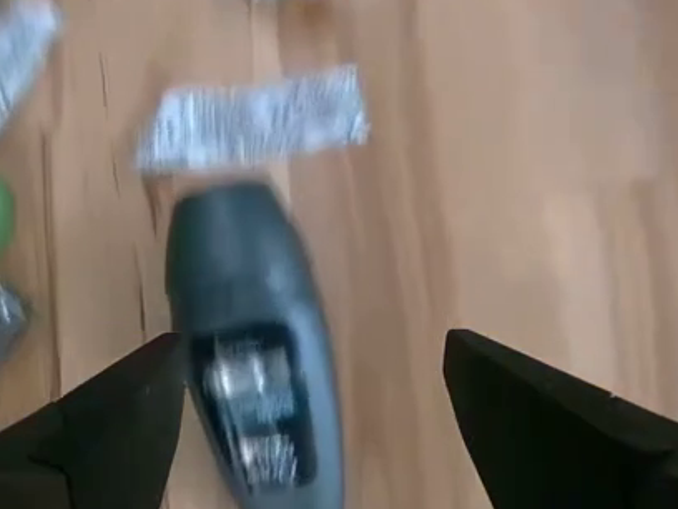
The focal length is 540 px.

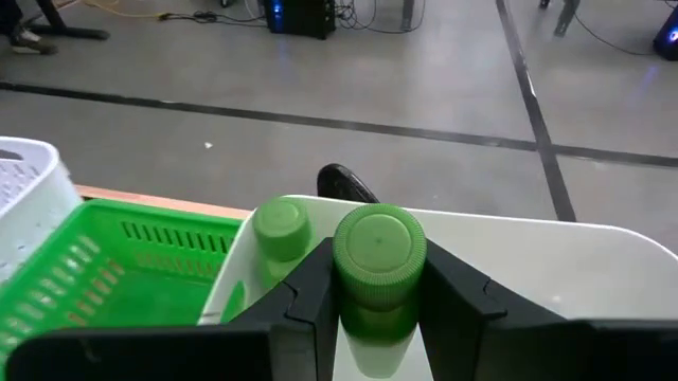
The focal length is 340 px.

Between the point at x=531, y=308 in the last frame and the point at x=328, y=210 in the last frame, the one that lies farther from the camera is the point at x=328, y=210 in the last frame.
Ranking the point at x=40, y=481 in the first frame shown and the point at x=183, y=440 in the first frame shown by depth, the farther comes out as the point at x=183, y=440 in the first frame shown.
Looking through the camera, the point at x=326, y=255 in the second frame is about 9 centimetres away.
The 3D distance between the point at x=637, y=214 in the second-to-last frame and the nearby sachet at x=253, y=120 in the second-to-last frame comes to 14 centimetres.
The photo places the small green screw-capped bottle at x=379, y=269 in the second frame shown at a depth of 8 centimetres.
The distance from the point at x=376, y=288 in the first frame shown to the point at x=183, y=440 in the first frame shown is 8 centimetres.
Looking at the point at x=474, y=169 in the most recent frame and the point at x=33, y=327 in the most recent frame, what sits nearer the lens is the point at x=33, y=327 in the most recent frame.
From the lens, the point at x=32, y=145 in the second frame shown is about 19 centimetres away.
